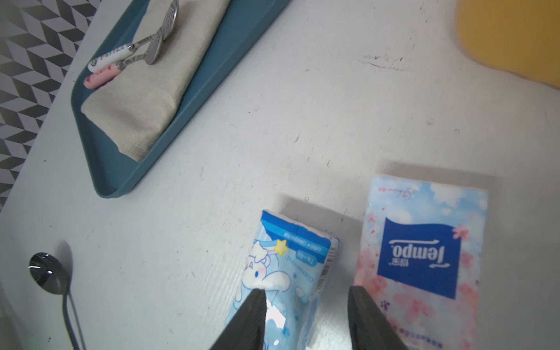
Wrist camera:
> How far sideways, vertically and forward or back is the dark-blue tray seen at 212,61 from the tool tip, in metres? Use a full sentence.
To touch the dark-blue tray seen at 212,61, the robot must shift its gripper 0.09 m left, 0.10 m up and 0.18 m forward.
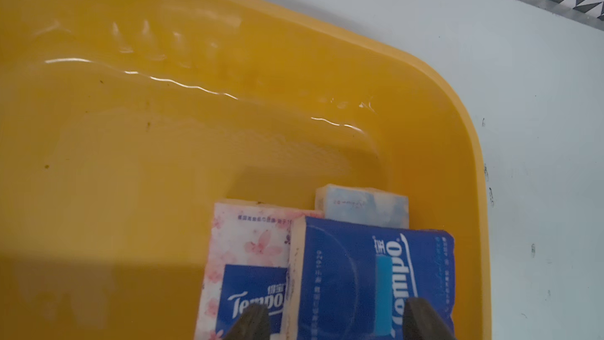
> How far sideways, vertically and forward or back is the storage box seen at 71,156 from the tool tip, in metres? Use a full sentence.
To touch the storage box seen at 71,156, the robot must shift its gripper 0.12 m left, 0.02 m up and 0.06 m forward.
